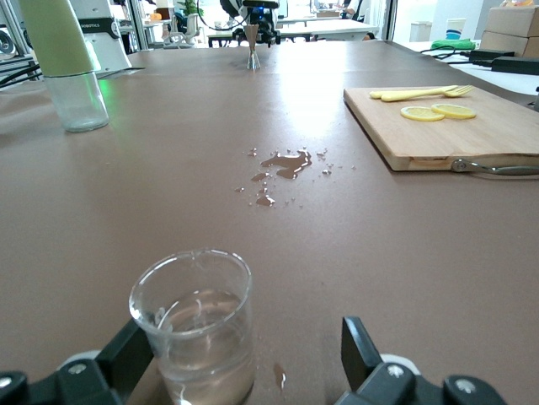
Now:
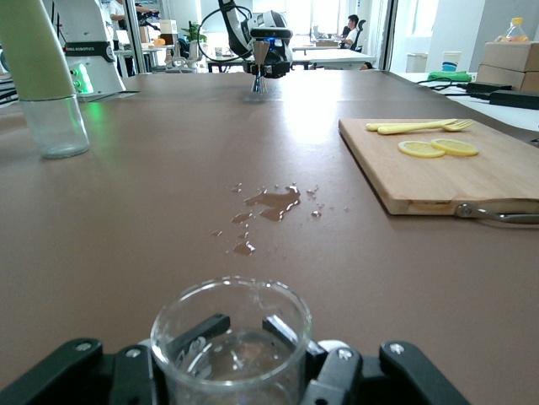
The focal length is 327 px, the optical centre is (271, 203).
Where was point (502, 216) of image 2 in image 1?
[493, 169]
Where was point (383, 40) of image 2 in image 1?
[386, 8]
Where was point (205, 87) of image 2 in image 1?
[207, 62]
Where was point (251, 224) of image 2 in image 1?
[269, 181]
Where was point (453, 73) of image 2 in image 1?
[457, 41]
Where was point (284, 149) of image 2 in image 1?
[292, 118]
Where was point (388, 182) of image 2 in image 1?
[391, 143]
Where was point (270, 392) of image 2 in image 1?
on the gripper
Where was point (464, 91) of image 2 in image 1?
[467, 59]
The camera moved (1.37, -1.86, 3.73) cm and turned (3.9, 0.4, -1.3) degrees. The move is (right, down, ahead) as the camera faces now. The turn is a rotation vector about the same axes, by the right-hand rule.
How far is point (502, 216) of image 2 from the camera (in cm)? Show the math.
Same point in image 1: (493, 169)
Lens distortion: small
Without the rotation = (493, 169) rotated by (-3.9, -0.4, 1.3) degrees = (489, 196)
Parallax in y = 196 - 216 = -20 px
Pixels from centre = 196 - 203 = -7 px
Depth = (focal length · move down - pixels from centre · move ahead) / parallax = (327 · (-1.86) - (-7) · 3.73) / (-20) = (-608.22 - (-26.11)) / (-20) = -582.11 / (-20) = 29.1 cm
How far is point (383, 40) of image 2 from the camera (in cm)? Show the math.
Same point in image 1: (386, 8)
Lens distortion: small
Without the rotation = (386, 8) rotated by (-3.9, -0.4, 1.3) degrees = (383, 40)
Parallax in x = 383 - 383 = 0 px, too small to triangulate
Depth by eye ≈ 144.0 cm
